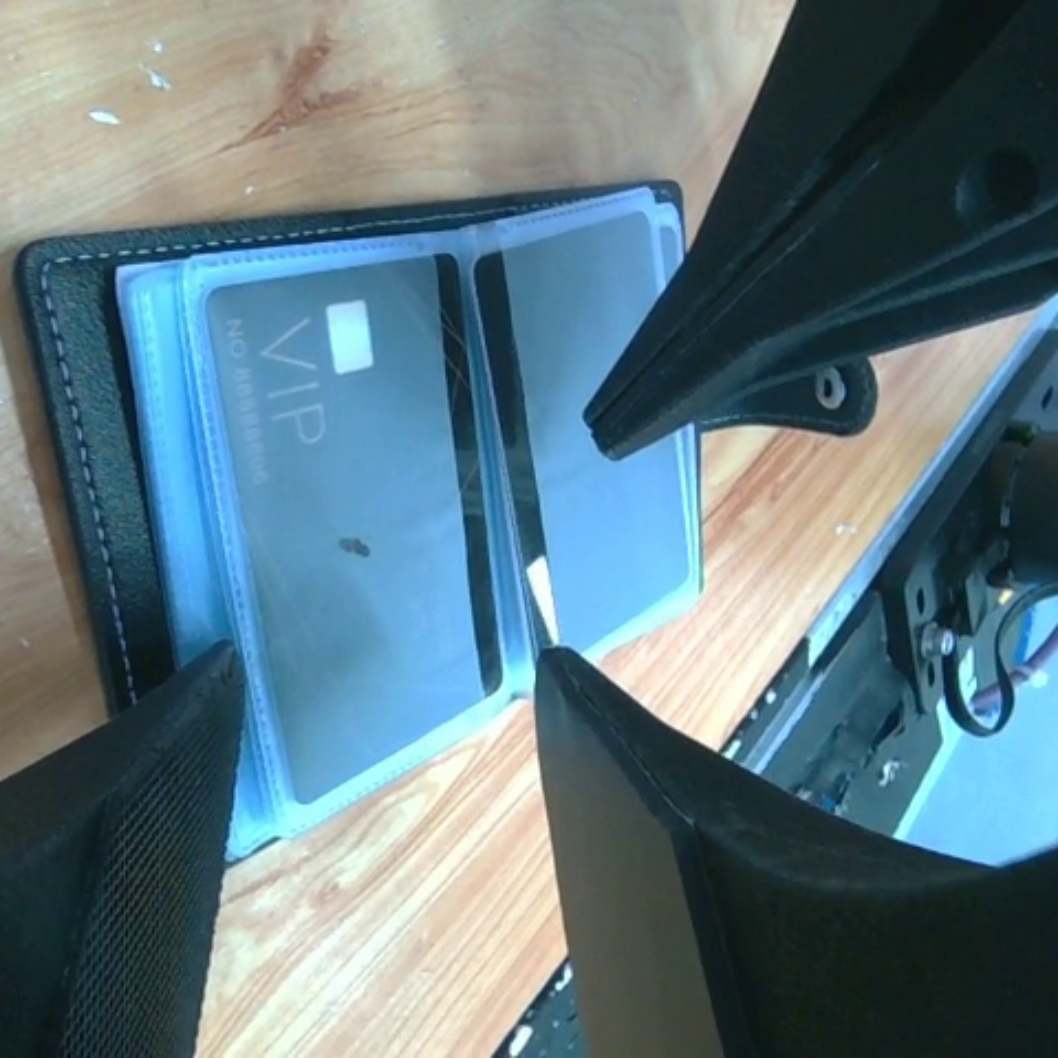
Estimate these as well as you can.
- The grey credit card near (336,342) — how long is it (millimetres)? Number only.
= 85
